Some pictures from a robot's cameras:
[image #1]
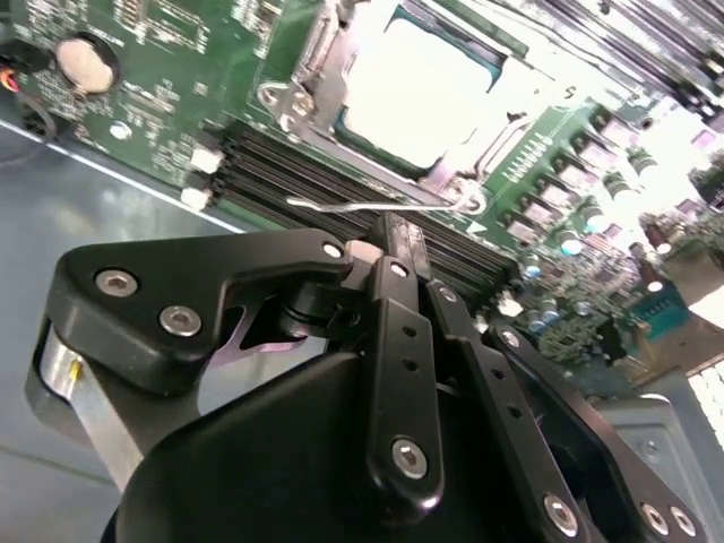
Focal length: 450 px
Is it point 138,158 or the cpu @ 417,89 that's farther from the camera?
point 138,158
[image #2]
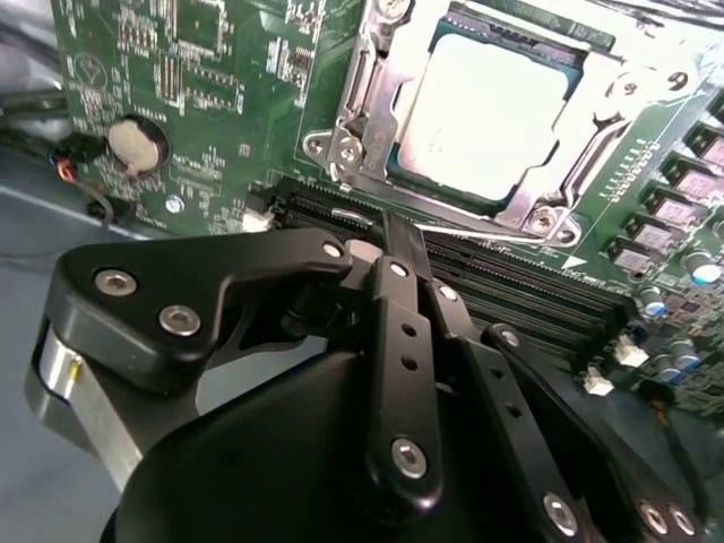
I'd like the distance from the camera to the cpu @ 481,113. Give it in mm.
133
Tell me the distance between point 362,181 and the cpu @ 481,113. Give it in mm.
47
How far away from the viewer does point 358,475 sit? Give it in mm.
63
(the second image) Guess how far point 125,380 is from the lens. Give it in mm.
71
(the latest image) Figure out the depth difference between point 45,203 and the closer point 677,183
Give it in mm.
57
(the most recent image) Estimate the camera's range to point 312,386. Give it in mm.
79
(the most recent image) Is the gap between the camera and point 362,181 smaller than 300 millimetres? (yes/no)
Yes
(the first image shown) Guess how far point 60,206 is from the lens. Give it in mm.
176
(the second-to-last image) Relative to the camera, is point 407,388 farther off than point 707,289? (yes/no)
No
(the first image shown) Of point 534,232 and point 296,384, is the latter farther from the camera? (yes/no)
No
